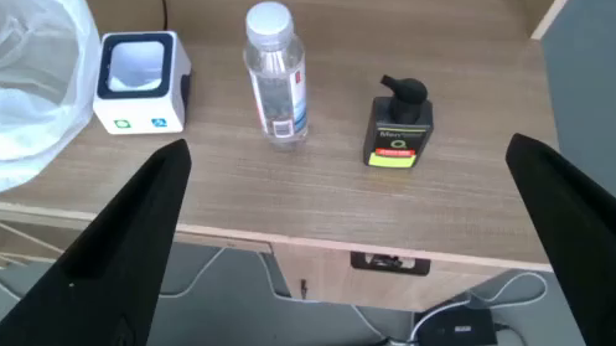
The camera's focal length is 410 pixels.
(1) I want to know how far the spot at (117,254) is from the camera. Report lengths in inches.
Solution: 3.1
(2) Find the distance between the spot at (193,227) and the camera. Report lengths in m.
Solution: 0.463
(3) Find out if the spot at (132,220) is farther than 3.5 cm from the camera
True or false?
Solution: true
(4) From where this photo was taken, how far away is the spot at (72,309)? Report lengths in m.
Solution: 0.068
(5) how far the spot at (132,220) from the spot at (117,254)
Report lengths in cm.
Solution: 1.0
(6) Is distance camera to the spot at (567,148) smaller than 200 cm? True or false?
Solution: true
